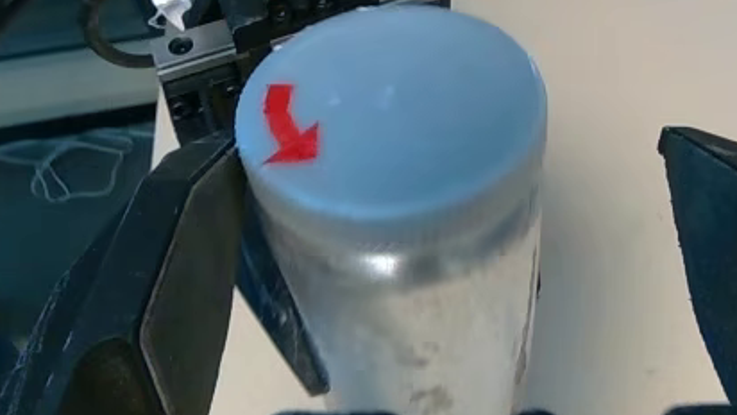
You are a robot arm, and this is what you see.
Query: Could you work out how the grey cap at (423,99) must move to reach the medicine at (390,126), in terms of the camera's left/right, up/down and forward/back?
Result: 0.005 meters to the left, then 0.004 meters down, then 0.004 meters back.
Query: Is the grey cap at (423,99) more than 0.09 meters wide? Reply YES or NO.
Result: NO.
